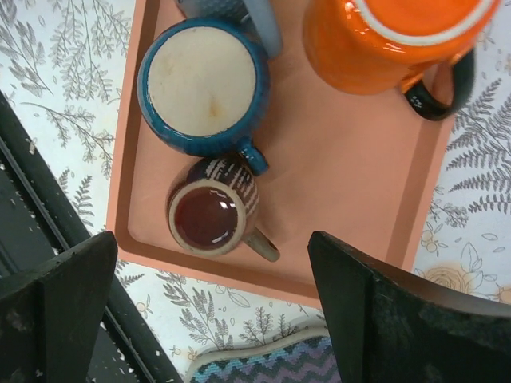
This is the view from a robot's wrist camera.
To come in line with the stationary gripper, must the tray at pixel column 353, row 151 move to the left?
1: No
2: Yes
2

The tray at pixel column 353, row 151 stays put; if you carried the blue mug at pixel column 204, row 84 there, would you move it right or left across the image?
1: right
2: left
1

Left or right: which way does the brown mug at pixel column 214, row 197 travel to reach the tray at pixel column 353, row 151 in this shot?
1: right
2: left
1

